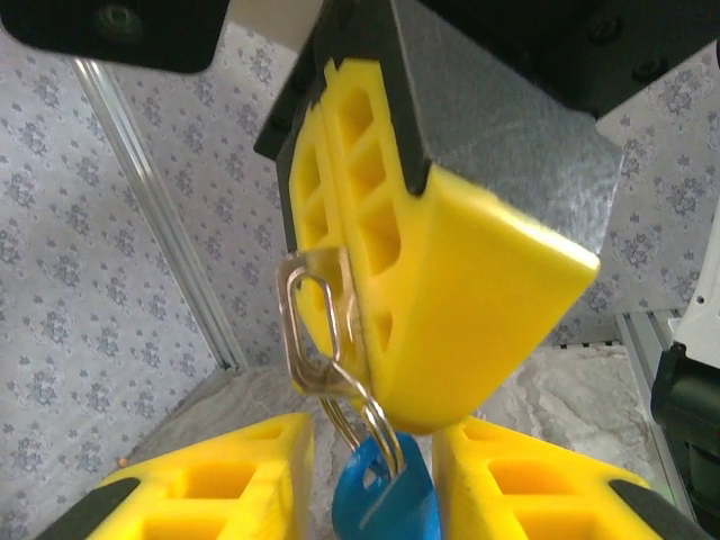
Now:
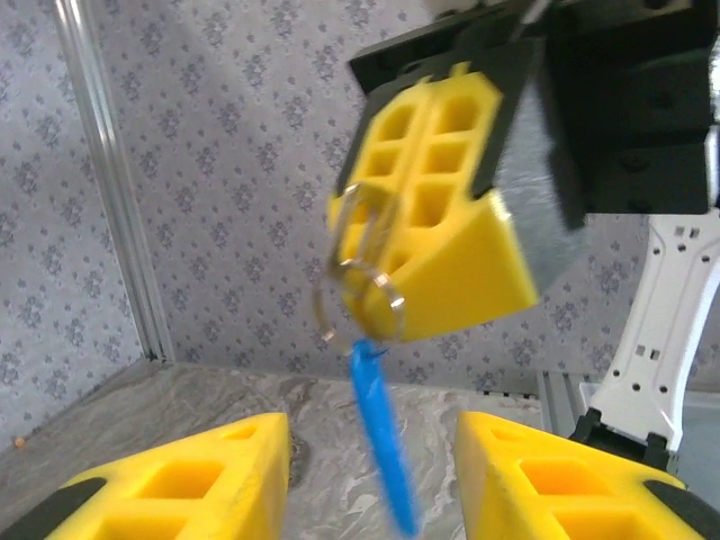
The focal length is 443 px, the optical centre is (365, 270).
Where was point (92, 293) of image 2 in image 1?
[159, 315]
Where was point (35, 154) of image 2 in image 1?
[81, 195]
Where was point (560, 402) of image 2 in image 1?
[648, 343]
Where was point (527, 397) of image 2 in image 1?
[609, 344]
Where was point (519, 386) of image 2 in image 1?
[599, 334]
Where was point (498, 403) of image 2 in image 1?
[578, 355]
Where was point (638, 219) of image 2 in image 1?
[707, 124]
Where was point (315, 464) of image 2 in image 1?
hidden
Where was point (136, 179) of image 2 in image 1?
[176, 199]
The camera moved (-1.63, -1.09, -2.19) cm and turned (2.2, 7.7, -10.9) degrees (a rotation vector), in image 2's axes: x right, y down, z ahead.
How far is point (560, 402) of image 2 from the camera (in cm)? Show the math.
Same point in image 1: (648, 343)
Lens distortion: small
Without the rotation = (648, 343) rotated by (-2.2, -7.7, 10.9) degrees = (554, 399)
Shift in x = 554 - 560 = -6 px, too small to triangulate
Depth ~ 63.0 cm
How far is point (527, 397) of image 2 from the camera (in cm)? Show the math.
Same point in image 1: (609, 344)
Lens distortion: small
Without the rotation = (609, 344) rotated by (-2.2, -7.7, 10.9) degrees = (520, 394)
Shift in x = 520 - 527 = -7 px, too small to triangulate
Depth ~ 66.2 cm
